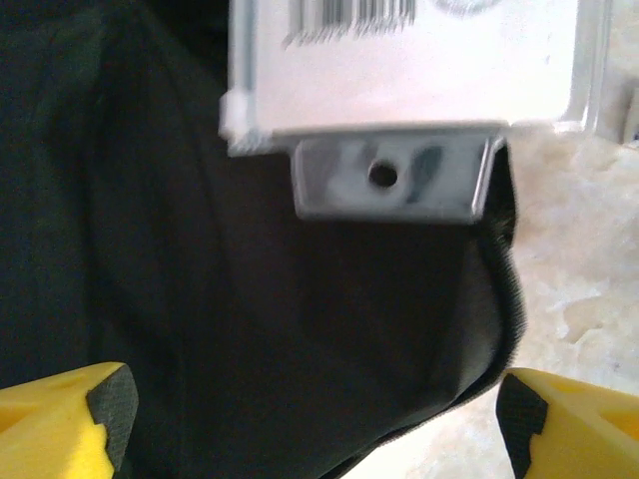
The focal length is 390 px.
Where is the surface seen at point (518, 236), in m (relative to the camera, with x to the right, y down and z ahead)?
(0.159, -0.005, 0.301)

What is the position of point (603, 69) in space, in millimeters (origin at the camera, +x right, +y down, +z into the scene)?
(246, -147, 328)

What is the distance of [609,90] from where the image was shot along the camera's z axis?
1.072 ft

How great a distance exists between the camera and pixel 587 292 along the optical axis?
297 millimetres

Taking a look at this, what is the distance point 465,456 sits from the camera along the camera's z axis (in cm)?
27.2

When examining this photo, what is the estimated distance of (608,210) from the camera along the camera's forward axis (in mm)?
309

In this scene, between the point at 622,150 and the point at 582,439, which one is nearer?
the point at 582,439

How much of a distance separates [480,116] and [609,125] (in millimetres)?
324

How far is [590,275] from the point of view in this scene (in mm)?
300

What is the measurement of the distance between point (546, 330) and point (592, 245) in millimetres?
78

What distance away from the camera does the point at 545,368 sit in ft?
0.938

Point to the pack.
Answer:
(399, 60)

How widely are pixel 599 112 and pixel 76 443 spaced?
0.405m

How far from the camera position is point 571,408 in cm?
7.0

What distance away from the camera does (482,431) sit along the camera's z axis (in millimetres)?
275

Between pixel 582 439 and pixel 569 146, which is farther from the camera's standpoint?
pixel 569 146
